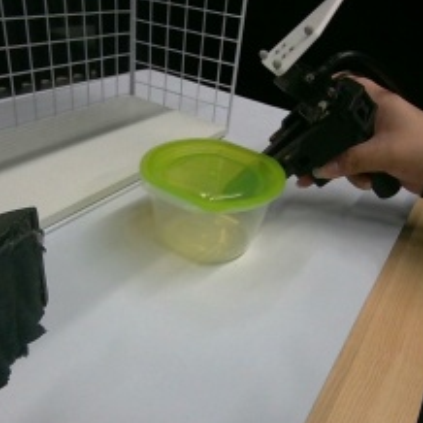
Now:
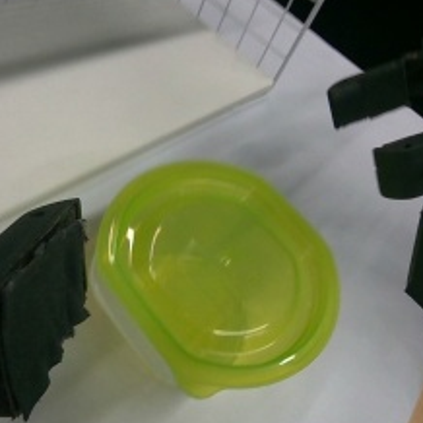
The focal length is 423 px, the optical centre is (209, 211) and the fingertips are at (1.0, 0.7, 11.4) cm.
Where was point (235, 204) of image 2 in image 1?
[212, 154]
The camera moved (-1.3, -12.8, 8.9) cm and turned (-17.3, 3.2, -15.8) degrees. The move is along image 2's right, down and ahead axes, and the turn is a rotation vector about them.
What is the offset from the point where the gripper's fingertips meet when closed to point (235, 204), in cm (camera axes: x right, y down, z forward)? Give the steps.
Match in image 1: (212, 154)
Lens distortion: small
With the camera's turn undone = (212, 154) rotated by (17.3, -3.2, 15.8) degrees = (223, 16)
Shift in y = 16 − 204 = -188 px
Pixels from centre = 16 − 211 = -195 px
Depth = (focal length × move down − pixels from centre × move ahead) / shift = (423 × (-12.8) − (-195) × 8.9) / (-188) = (-5414.4 − (-1735.5)) / (-188) = -3678.9 / (-188) = 19.6 cm
Right of the camera = (x − centre x) × depth / focal length = (235 − 209) × 19.6 / 423 = 1.2 cm
Down from the camera = (y − centre y) × depth / focal length = (204 − 211) × 19.6 / 423 = -0.3 cm
From the fingertips = (right, down, depth) − fingertips = (1.2, -0.3, 19.6) − (1.0, 0.7, 11.4) = (0.2, -1.0, 8.2) cm
Is that point where the fingertips would close? no
